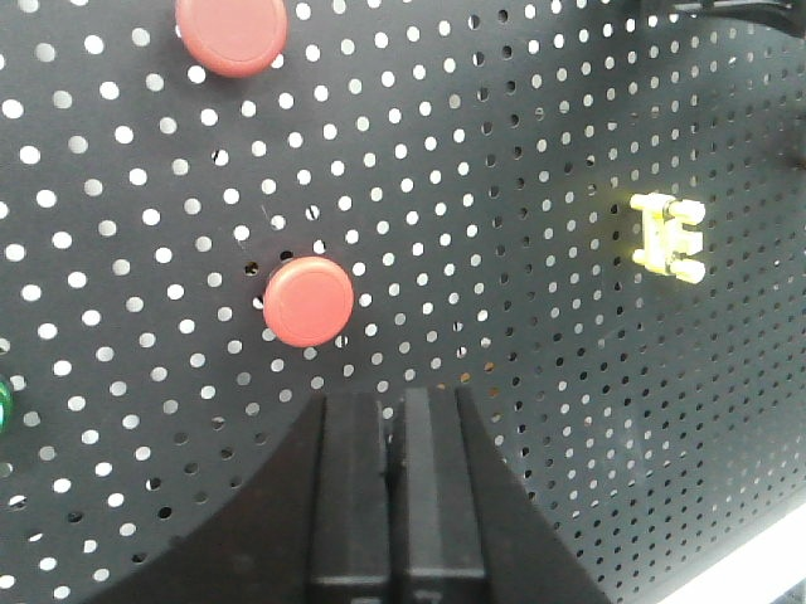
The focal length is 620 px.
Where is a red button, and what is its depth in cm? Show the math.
Location: (309, 302)
Edges: (263, 302), (353, 302)
Apparent span = 353 - 263 = 90 px
True span: about 3.8 cm
Distance from the camera = focal length * true span / apparent span = 620 * 3.8 / 90 = 26.2 cm
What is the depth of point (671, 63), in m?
0.34
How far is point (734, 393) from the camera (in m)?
0.45
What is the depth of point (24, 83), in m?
0.21
